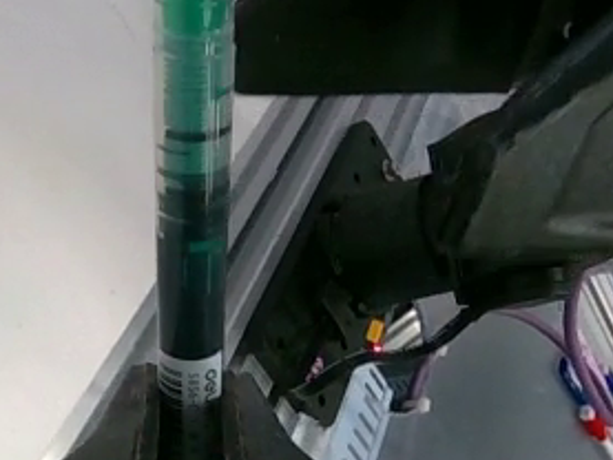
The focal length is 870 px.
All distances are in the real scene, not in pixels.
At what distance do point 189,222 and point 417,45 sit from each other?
0.058m

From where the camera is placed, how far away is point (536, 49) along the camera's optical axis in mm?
161

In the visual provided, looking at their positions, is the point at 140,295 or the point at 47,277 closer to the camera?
the point at 47,277

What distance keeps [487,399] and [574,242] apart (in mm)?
532

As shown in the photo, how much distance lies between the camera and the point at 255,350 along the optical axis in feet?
1.313

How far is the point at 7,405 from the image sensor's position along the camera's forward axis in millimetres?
285

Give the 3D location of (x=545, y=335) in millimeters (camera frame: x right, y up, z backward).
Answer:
(197, -89, -738)

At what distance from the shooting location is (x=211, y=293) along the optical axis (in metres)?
0.111

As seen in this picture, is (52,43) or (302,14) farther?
(52,43)

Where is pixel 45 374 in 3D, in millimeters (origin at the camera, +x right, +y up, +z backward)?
(-95, -53, -303)

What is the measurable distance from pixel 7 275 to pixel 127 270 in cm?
6.2

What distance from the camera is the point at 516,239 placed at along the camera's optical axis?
0.327ft

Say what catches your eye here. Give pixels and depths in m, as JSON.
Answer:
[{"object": "green-tipped pen", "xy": [191, 164], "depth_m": 0.102}]

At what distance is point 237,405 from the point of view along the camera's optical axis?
121mm

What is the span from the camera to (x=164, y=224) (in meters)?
0.107

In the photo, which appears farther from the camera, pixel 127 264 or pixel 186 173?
pixel 127 264

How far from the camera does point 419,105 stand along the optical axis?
2.091 feet

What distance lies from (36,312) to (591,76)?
25.2 centimetres
